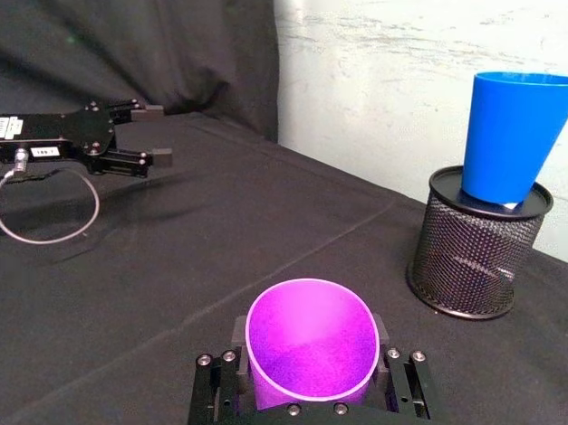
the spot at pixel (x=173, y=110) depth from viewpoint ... 80 centimetres
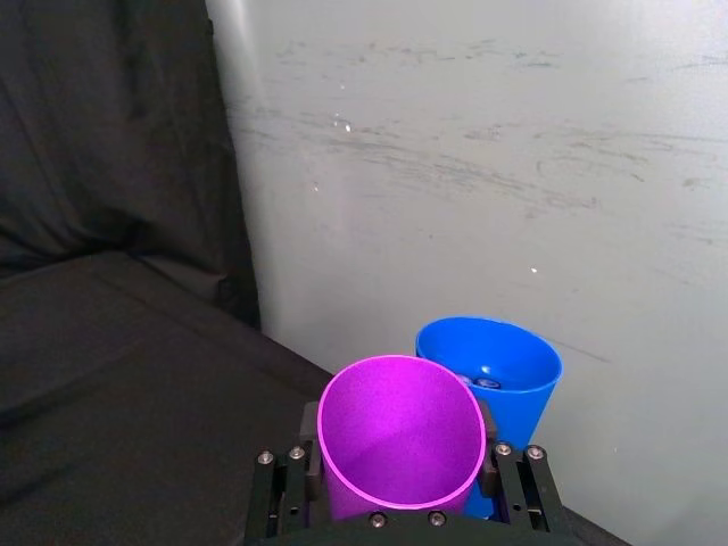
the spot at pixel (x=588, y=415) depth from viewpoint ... 58 centimetres
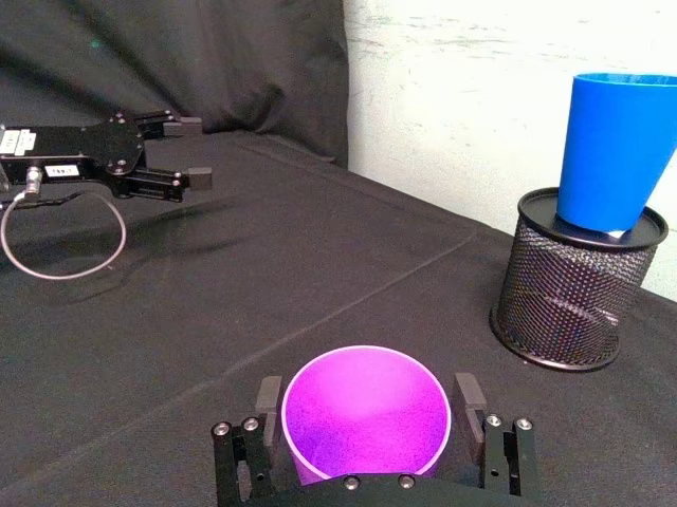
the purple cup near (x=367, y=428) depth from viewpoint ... 17 centimetres
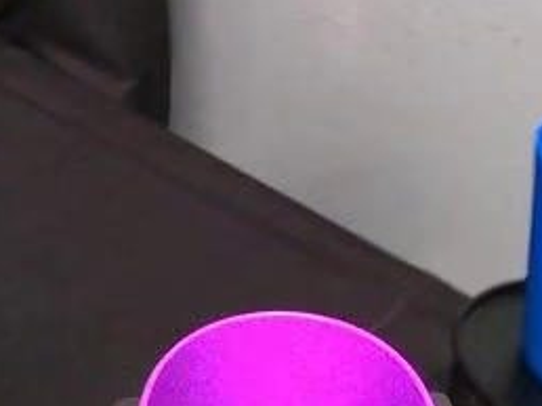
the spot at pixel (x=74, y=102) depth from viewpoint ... 68 centimetres
